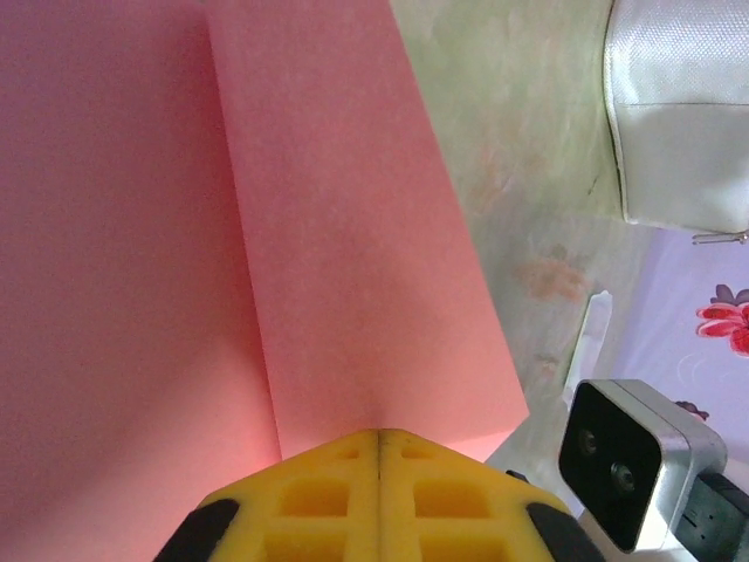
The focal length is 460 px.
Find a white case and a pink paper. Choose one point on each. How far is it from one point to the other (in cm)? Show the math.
White case: at (674, 55), depth ≈ 23.8 cm
Pink paper: at (380, 330), depth ≈ 8.5 cm
Offset across the image ≈ 20.1 cm
Depth offset = 23.8 - 8.5 = 15.3 cm
Total distance = √(offset across the image² + depth offset²) = √(20.1² + 15.3²) = 25.3 cm
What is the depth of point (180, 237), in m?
0.087
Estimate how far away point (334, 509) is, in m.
0.072
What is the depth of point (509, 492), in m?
0.066
